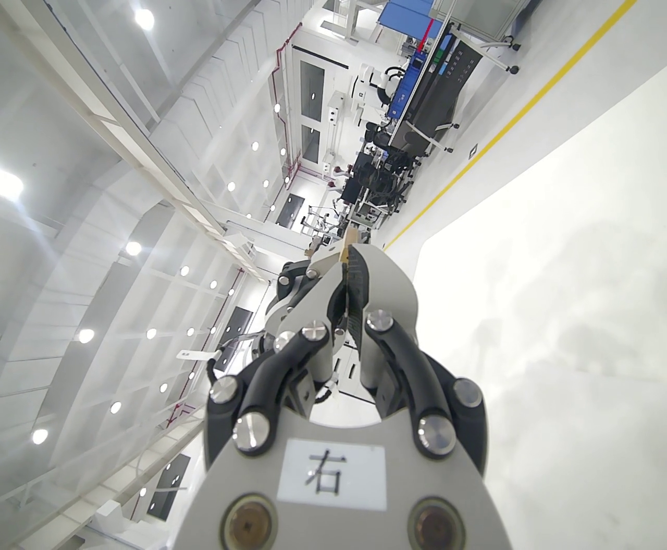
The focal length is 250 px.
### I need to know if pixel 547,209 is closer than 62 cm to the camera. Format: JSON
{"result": true}

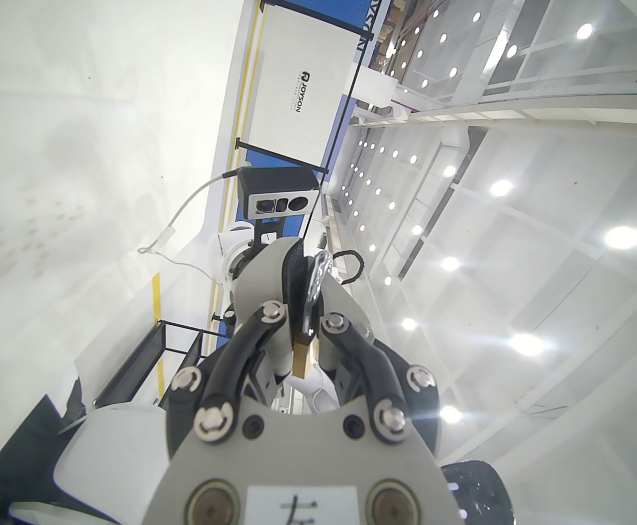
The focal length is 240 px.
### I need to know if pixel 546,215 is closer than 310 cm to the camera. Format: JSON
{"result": false}

